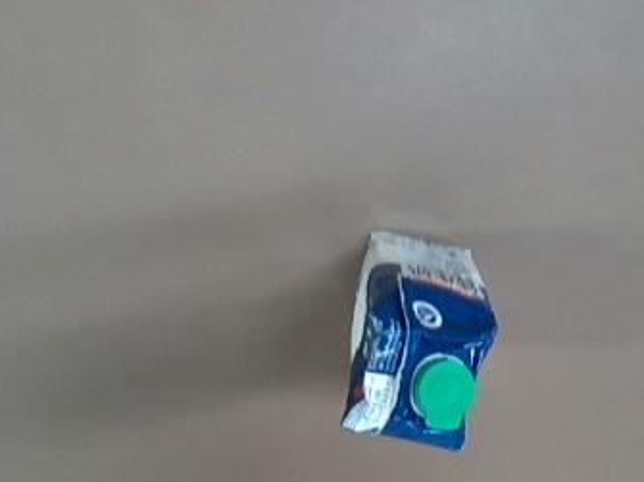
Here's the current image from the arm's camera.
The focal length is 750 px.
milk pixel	(423, 352)
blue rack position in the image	No blue rack visible.
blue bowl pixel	No blue bowl in view.
